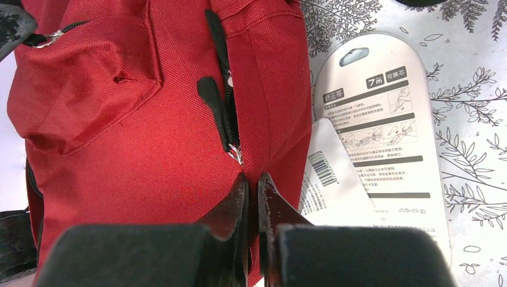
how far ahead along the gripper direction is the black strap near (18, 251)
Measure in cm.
2.6

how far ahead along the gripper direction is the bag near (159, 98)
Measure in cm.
4.2

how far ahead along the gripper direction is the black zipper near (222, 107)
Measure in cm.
2.3

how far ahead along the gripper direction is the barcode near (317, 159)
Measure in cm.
3.8

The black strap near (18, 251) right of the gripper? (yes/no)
No.

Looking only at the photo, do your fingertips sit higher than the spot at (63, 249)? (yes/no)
Yes.

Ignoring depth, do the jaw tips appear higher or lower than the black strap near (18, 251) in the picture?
Higher.

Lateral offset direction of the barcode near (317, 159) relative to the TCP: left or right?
right

